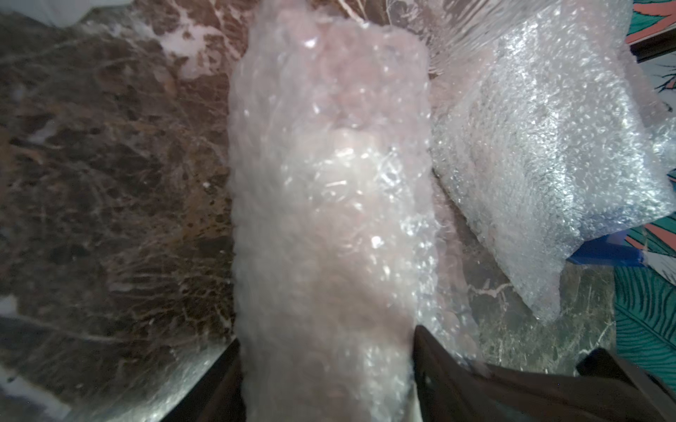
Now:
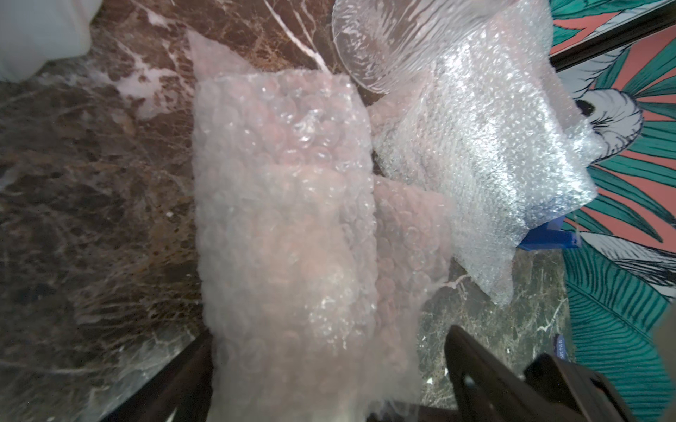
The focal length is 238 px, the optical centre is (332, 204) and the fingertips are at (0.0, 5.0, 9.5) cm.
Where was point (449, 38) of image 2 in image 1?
[529, 6]
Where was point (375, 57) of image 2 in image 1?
[430, 32]
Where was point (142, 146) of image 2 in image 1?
[182, 109]
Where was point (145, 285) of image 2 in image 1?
[178, 258]
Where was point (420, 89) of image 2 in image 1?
[479, 70]
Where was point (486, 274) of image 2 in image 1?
[530, 285]
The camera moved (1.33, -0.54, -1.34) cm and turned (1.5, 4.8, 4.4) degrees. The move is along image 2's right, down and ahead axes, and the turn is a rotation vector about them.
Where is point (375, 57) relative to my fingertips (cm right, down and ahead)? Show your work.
Match in image 1: (430, 32)
Lens distortion: small, but non-square pixels can throw off triangulation
Depth by eye ≈ 19.4 cm
Right of the camera ≈ 3.5 cm
Down from the camera ≈ -11.3 cm
From the fingertips = (right, down, depth) − fingertips = (3.5, -11.3, 19.4) − (0.0, 5.0, 9.5) = (3.5, -16.3, 9.9) cm
Between the fingers? no
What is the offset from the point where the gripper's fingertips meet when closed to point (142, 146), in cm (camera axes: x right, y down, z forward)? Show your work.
Match in image 1: (182, 109)
Lens distortion: small
With the camera's turn undone = (182, 109) rotated by (-1.5, -4.8, -4.4) degrees = (147, 124)
Parallax in y = 124 − 146 = -22 px
Pixels from centre = 124 − 204 = -80 px
Depth = (focal length × move down − pixels from centre × move ahead) ÷ parallax = (238 × (-0.54) − (-80) × (-1.34)) ÷ (-22) = (-128.52 − 107.2) ÷ (-22) = -235.72 ÷ (-22) = 10.7 cm
Right of the camera ≈ -8.6 cm
Down from the camera ≈ -2.4 cm
From the fingertips = (right, down, depth) − fingertips = (-8.6, -2.4, 10.7) − (0.0, 5.0, 9.5) = (-8.6, -7.4, 1.2) cm
Between the fingers? no
